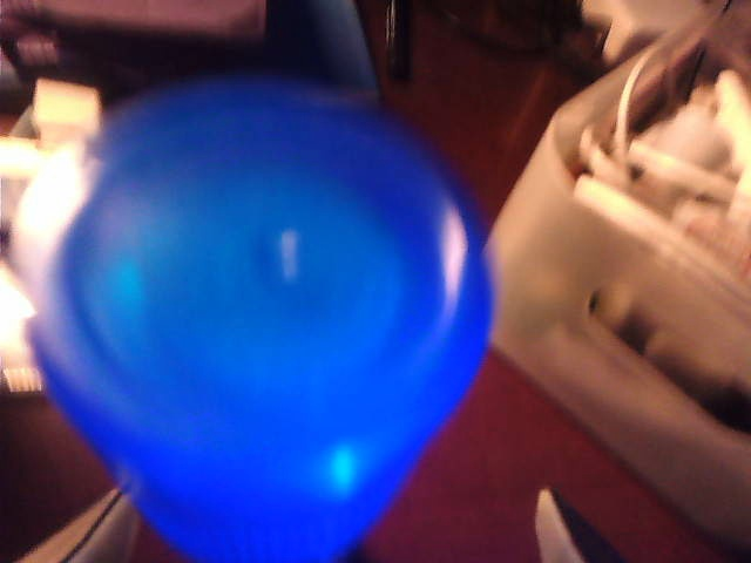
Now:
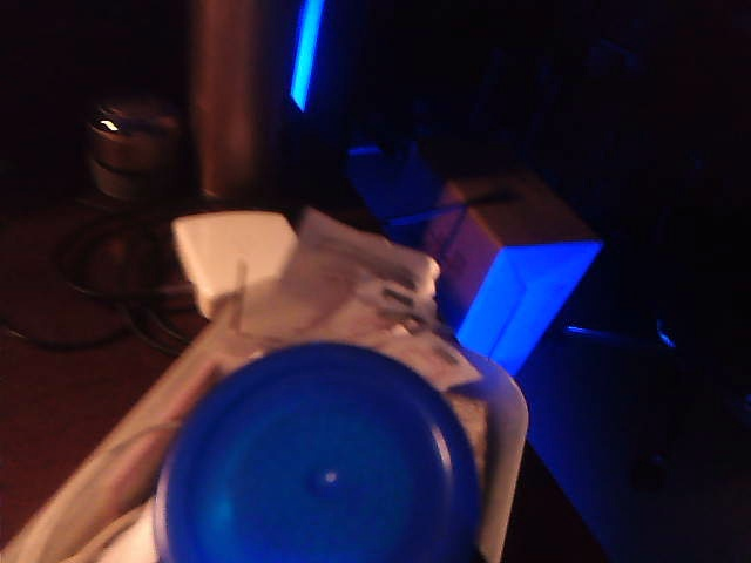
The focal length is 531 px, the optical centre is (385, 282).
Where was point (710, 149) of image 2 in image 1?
out of view
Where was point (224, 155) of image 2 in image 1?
out of view
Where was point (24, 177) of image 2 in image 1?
out of view
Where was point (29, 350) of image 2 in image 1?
[467, 46]
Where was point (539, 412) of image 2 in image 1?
out of view
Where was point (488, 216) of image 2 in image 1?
out of view
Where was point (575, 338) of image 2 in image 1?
out of view
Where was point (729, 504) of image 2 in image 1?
out of view
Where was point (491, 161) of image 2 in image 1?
out of view
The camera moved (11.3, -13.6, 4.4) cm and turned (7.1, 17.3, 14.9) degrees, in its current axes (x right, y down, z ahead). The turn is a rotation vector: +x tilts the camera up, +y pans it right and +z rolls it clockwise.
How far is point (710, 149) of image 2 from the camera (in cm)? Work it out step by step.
In image 1: out of view, so can't triangulate
Depth ≈ 114.3 cm
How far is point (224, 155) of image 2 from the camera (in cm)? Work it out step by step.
In image 1: out of view, so can't triangulate
Depth ≈ 39.3 cm
